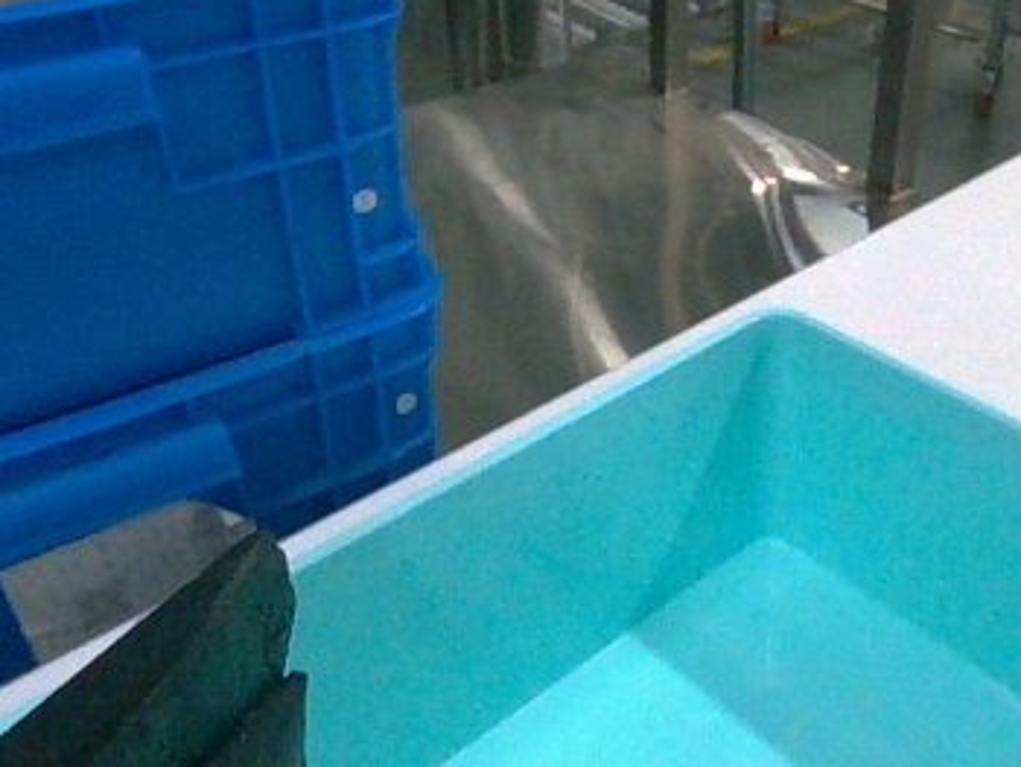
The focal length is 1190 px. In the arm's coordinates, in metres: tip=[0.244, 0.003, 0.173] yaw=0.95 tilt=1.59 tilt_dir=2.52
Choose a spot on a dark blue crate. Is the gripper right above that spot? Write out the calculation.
Dark blue crate: at (1, 217)
Spot straight below the gripper: below the picture
Error right in the picture ≈ -0.242 m
Error up in the picture ≈ 0.292 m
Picture right, in the arm's axes = (cos(yaw), sin(yaw)) = (cos(0.95), sin(0.95)) = (0.582, 0.813)
Picture up, in the arm's axes = (-sin(yaw), cos(yaw)) = (-0.813, 0.582)
Move = error right × picture right + error up × picture up = -0.242 × (0.582, 0.813) + 0.292 × (-0.813, 0.582) = (-0.378, -0.027) m
Target = tip + move = (0.244, 0.003) + (-0.378, -0.027) = (-0.134, -0.024) m
Length of the move = √((-0.378)² + (-0.027)²) = 0.379 m
Lined up (within 0.02 m)? 0.379 ≥ 0.02, so no
